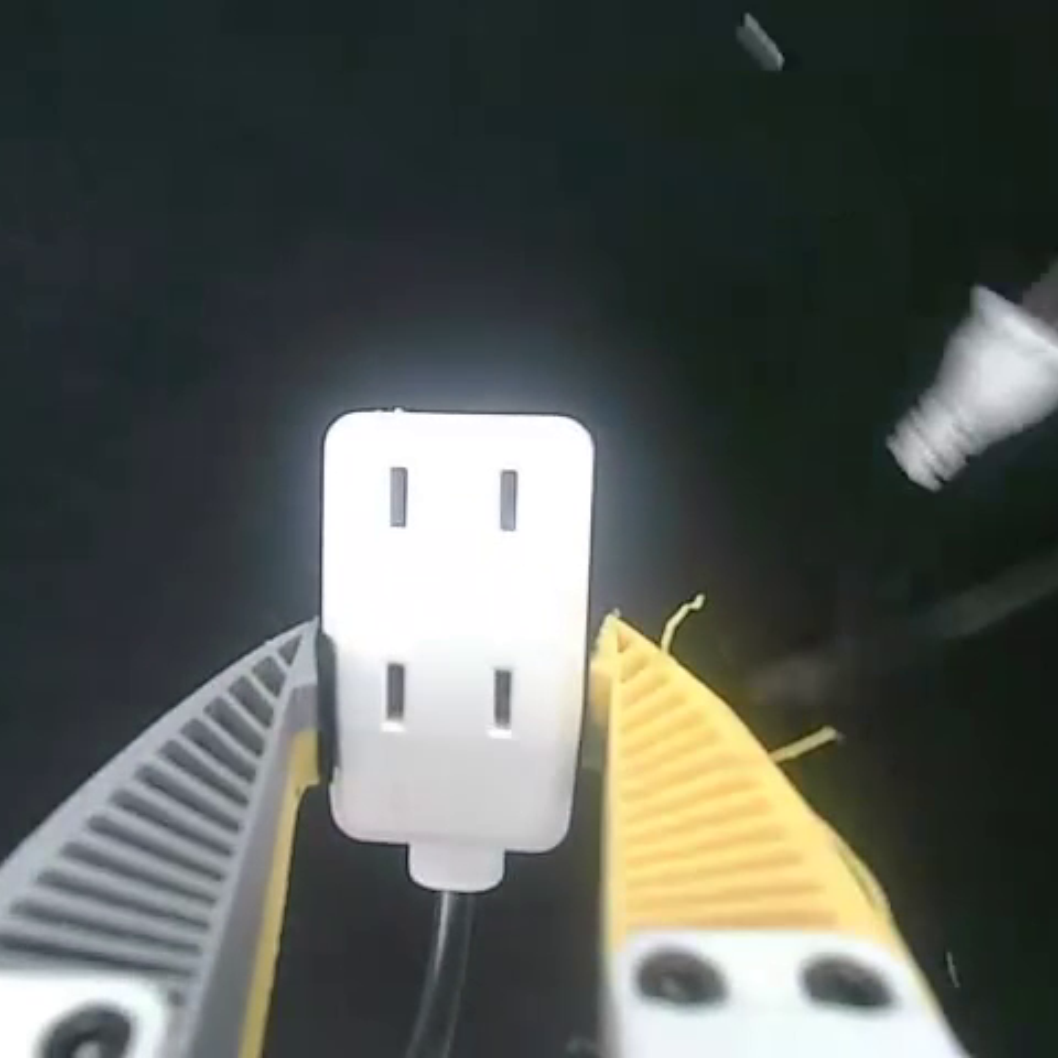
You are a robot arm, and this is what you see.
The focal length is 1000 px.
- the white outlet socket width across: 0.03 metres
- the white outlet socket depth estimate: 0.12 metres
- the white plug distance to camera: 0.21 metres
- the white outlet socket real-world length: 0.06 metres
